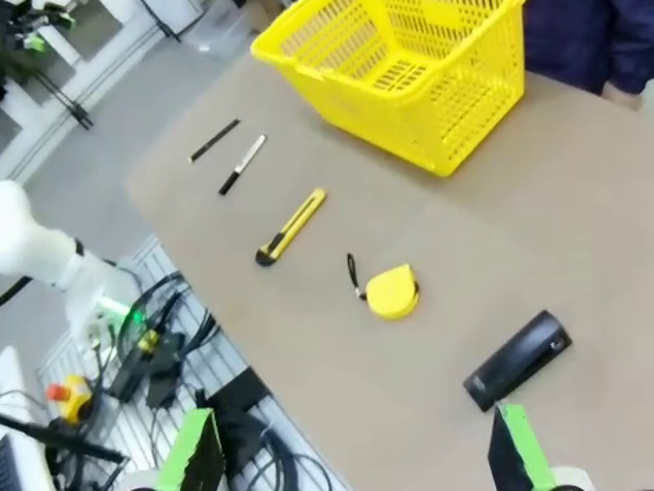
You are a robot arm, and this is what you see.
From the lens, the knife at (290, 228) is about 73.8 centimetres away.
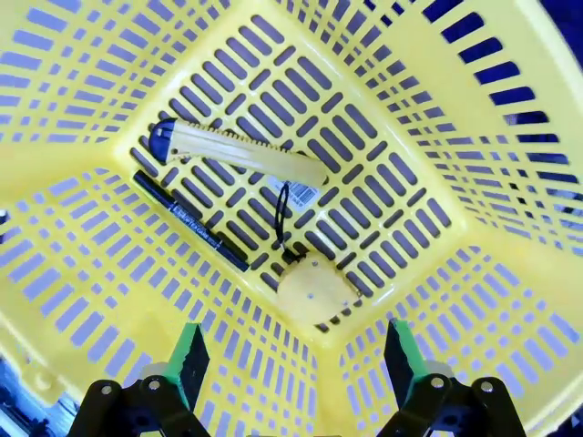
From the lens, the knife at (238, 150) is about 25.0 centimetres away.
